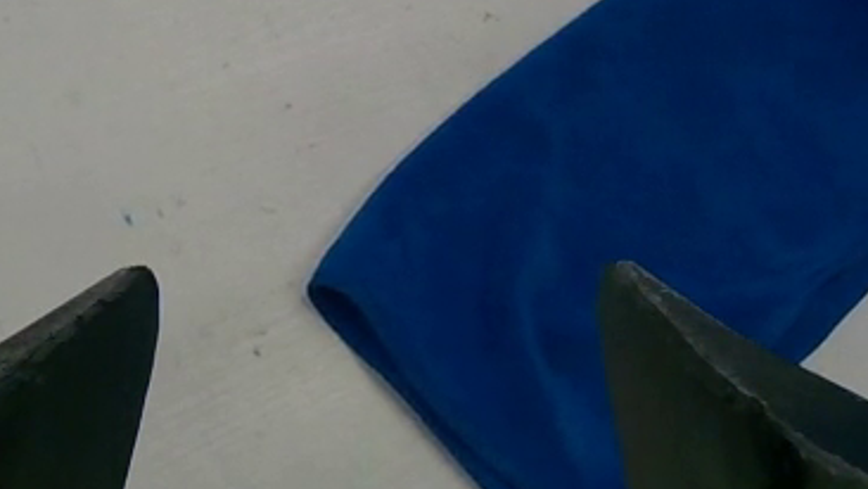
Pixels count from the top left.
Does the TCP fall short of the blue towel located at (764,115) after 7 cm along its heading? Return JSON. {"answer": true}
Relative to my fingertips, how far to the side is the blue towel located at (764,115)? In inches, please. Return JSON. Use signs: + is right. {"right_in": 5.7}
